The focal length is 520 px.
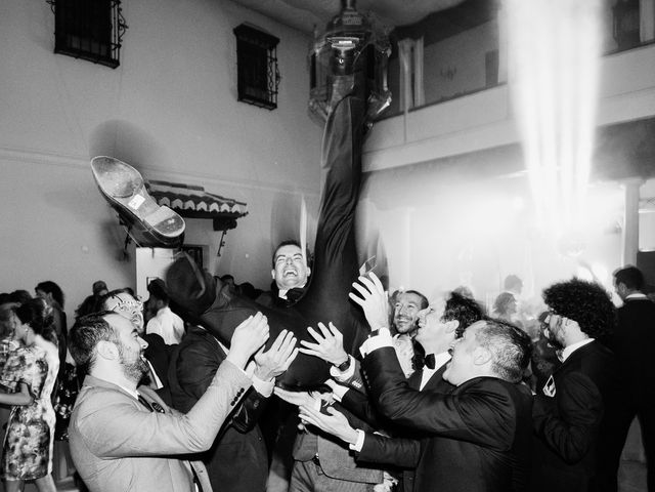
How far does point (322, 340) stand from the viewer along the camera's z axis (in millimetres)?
2018

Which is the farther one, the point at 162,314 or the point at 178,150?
the point at 178,150

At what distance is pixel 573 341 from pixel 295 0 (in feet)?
28.0

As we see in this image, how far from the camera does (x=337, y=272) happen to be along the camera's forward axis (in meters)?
2.21

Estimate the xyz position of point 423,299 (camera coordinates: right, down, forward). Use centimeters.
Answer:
(58, 32, 316)

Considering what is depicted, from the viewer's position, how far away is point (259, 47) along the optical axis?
31.4ft

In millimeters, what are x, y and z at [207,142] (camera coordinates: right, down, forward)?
(-2028, -1734, 8852)

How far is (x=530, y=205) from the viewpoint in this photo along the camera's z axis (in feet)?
32.7

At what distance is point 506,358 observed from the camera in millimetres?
1737

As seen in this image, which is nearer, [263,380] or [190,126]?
[263,380]

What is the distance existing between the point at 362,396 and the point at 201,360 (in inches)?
27.6

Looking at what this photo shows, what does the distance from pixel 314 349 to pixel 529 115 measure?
743cm

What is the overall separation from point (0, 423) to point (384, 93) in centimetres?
349

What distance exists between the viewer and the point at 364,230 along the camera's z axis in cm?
1147

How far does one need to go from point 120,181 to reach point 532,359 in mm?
2930

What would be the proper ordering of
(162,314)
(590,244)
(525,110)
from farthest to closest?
(590,244), (525,110), (162,314)

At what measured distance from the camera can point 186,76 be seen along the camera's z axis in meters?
8.52

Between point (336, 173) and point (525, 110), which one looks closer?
point (336, 173)

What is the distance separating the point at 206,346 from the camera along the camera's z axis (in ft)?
7.52

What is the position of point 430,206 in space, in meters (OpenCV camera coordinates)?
(2.23, -0.85, 11.38)

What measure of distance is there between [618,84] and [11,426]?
8.10 meters

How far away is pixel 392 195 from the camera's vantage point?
31.5 ft

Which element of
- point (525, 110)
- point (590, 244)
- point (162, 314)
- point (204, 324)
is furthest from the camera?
point (590, 244)
